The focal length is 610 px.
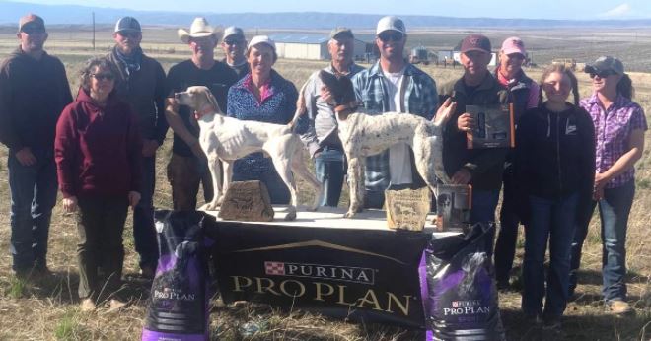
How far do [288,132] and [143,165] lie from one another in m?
1.97

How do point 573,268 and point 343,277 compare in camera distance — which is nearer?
point 343,277

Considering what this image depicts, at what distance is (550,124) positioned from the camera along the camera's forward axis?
454 centimetres

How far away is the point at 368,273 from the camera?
4531 millimetres

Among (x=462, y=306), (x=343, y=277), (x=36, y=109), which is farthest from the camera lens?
(x=36, y=109)

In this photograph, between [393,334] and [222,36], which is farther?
[222,36]

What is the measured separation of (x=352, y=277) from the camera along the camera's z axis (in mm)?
4609

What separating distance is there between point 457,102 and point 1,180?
26.4 ft

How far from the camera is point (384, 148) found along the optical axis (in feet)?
14.7

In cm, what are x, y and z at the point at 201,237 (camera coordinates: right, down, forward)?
(-87, 47, 433)

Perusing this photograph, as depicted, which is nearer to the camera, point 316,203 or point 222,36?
point 316,203

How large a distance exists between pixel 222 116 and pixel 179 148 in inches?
49.9

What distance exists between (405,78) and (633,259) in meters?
3.72

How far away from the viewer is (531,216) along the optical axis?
15.6 feet

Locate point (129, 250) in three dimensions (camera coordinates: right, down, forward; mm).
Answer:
(-2198, 902, 6875)

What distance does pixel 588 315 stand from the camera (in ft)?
17.5

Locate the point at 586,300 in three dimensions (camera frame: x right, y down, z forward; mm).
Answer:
(2443, 1214, 5734)

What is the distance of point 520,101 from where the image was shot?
5492 millimetres

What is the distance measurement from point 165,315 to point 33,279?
7.97ft

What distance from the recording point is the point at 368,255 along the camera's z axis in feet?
14.5

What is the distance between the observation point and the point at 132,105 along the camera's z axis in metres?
5.69

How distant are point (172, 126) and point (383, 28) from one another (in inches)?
81.1

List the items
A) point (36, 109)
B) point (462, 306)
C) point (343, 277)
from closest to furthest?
point (462, 306)
point (343, 277)
point (36, 109)
